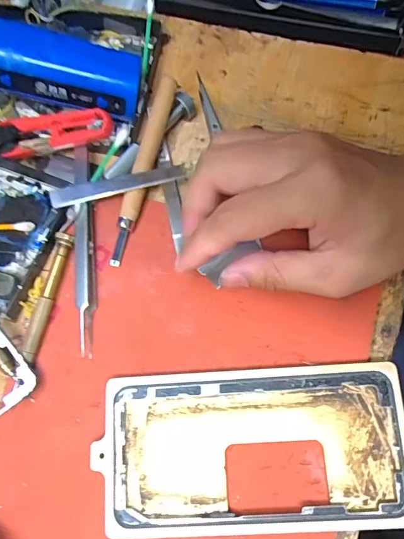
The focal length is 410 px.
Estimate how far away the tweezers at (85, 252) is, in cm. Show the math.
Edges: (85, 147), (85, 356)
Real size parallel to the image plane ~ 13.1 cm
Apparent size = 356 - 147 = 209 px
Depth = focal length * real size / apparent size = 410 * 13.1 / 209 = 25.7 cm
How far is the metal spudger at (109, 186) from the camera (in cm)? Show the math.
Edges: (50, 200), (185, 169)
Real size parallel to the image plane ~ 8.7 cm
Apparent size = sqrt((185 - 50)**2 + (200 - 169)**2) = 139 px
Depth = focal length * real size / apparent size = 410 * 8.7 / 139 = 25.7 cm
